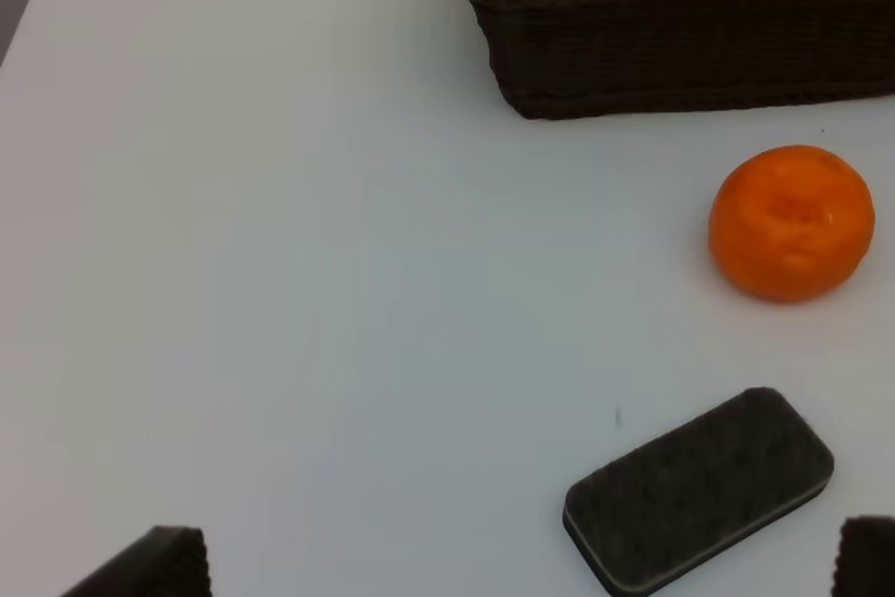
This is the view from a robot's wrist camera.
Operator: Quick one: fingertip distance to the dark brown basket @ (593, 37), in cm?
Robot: Around 38.6 cm, I'd say.
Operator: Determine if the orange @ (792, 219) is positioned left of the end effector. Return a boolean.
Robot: false
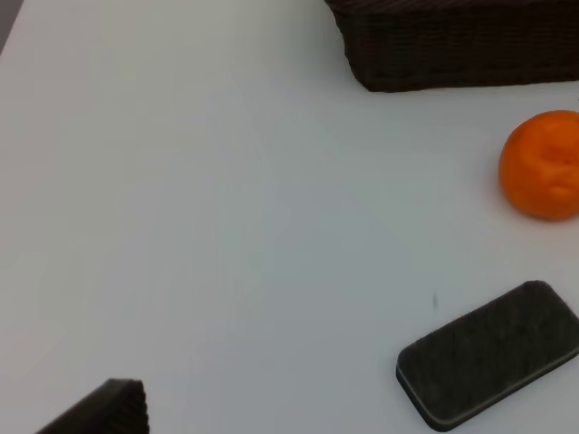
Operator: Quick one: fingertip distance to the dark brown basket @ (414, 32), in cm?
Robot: Around 38.6 cm, I'd say.
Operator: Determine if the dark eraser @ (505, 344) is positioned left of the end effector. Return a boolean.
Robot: false
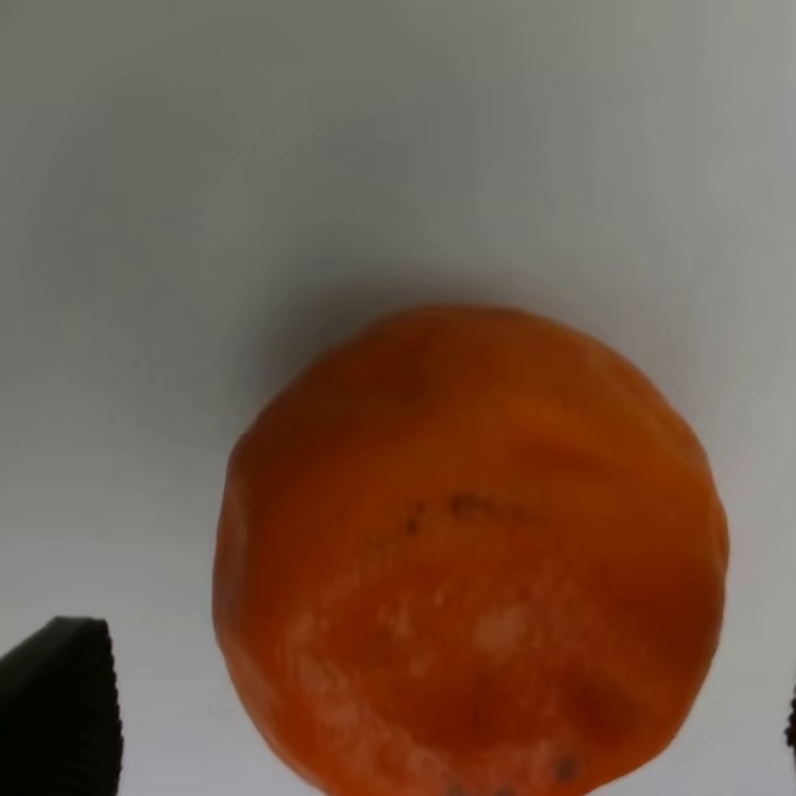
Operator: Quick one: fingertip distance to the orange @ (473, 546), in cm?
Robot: Around 1.4 cm, I'd say.
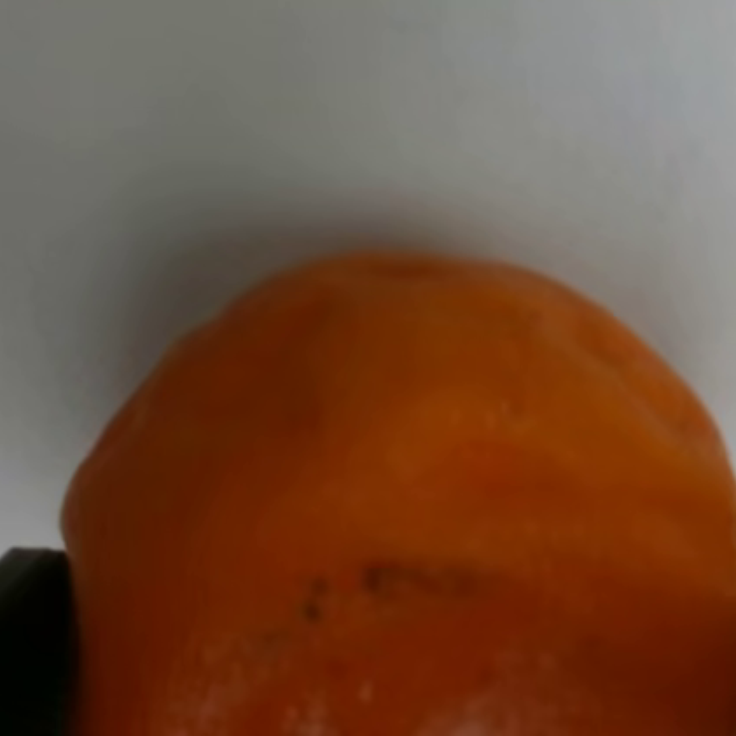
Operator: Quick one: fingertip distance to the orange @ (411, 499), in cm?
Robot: Around 3.8 cm, I'd say.
